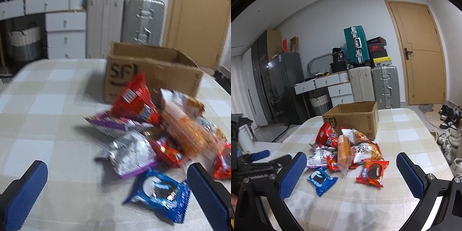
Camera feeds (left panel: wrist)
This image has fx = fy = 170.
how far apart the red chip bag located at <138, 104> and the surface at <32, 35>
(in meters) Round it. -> roughly 1.79 meters
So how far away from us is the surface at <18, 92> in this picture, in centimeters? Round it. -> roughly 53 centimeters
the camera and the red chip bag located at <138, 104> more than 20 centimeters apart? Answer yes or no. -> yes
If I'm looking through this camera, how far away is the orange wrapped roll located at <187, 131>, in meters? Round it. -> roughly 0.29 meters
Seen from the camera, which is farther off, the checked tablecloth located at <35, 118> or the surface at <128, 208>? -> the checked tablecloth located at <35, 118>
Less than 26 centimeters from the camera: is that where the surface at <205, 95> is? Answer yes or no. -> no
